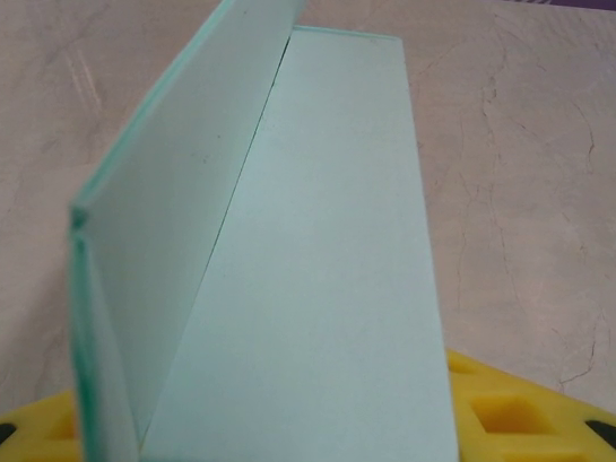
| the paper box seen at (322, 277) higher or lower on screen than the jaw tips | higher |
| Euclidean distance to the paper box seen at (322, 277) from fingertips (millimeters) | 33 |
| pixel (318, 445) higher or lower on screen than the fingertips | lower |
